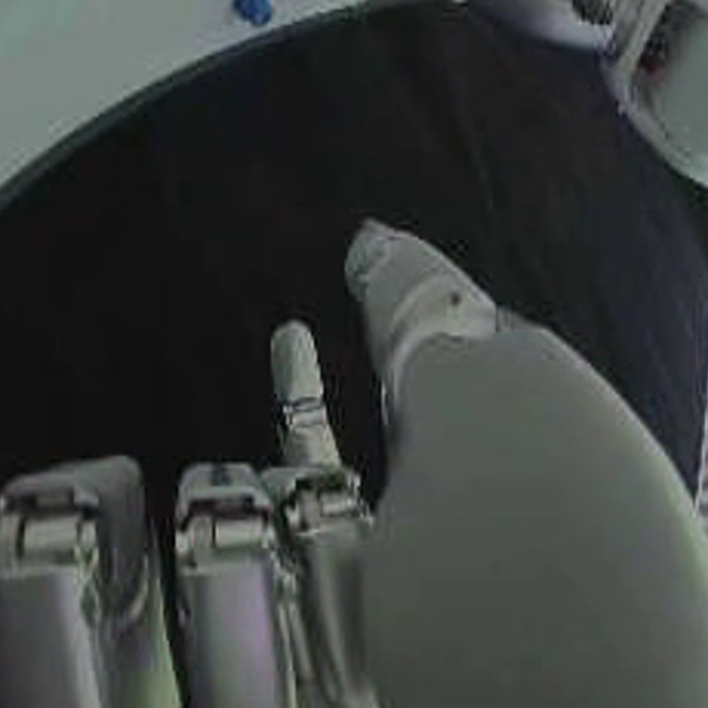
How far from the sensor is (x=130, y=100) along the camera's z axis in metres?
0.230

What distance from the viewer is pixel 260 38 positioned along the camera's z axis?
287 mm

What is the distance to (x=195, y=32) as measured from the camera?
22.9cm

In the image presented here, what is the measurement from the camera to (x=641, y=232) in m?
1.372

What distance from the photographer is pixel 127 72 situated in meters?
0.209

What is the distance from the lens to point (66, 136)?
0.203 m

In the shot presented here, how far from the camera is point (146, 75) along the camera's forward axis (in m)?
0.224

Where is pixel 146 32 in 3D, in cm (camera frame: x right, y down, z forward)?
(-11.8, -14.5, 19.6)

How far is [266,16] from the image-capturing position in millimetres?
239

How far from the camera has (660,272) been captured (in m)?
1.400
